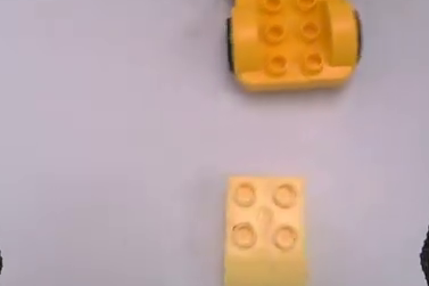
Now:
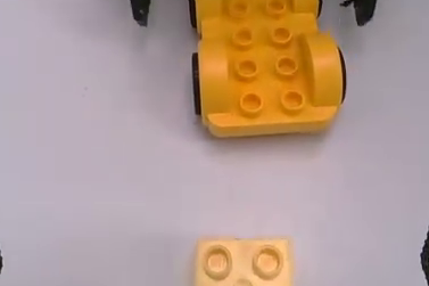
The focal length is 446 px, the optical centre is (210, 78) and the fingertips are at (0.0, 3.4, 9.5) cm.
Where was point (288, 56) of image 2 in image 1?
[312, 21]
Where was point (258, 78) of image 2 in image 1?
[285, 41]
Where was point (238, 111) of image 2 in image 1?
[266, 71]
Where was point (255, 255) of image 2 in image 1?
[275, 189]
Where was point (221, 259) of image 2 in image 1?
[247, 191]
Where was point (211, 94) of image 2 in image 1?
[242, 56]
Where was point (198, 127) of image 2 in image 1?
[231, 81]
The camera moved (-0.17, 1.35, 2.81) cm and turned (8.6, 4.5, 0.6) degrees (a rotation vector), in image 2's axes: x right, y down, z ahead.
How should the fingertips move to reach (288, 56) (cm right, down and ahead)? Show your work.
Match in image 1: (312, 21)
Lens distortion: small
With the camera's turn undone = (312, 21) rotated by (-8.6, -4.5, -0.6) degrees = (275, 88)
Disparity in y = 88 - 56 = 32 px
Pixels from centre = 88 - 78 = 10 px
Depth = (focal length × move down - pixels from centre × move ahead) / disparity = (446 × 1.35 - 10 × 2.81) / 32 = (602.1 - 28.1) / 32 = 574 / 32 = 17.9 cm
Right of the camera = (x - centre x) × depth / focal length = (288 - 210) × 17.9 / 446 = 3.1 cm
Down from the camera = (y - centre y) × depth / focal length = (56 - 78) × 17.9 / 446 = -0.9 cm
From the fingertips = (right, down, depth) - fingertips = (3.1, -0.9, 17.9) - (0.0, 3.4, 9.5) = (3.1, -4.3, 8.4) cm
Would closing now pinch that exact spot? no
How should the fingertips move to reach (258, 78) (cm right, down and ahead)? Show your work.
Match in image 1: (285, 41)
Lens distortion: small
With the camera's turn undone = (285, 41) rotated by (-8.6, -4.5, -0.6) degrees = (249, 108)
Disparity in y = 108 - 78 = 30 px
Pixels from centre = 108 - 78 = 30 px
Depth = (focal length × move down - pixels from centre × move ahead) / disparity = (446 × 1.35 - 30 × 2.81) / 30 = (602.1 - 84.3) / 30 = 517.8 / 30 = 17.3 cm
Right of the camera = (x - centre x) × depth / focal length = (258 - 210) × 17.3 / 446 = 1.9 cm
Down from the camera = (y - centre y) × depth / focal length = (78 - 78) × 17.3 / 446 = 0.0 cm
From the fingertips = (right, down, depth) - fingertips = (1.9, 0.0, 17.3) - (0.0, 3.4, 9.5) = (1.9, -3.4, 7.8) cm
Would closing now pinch that exact spot? no
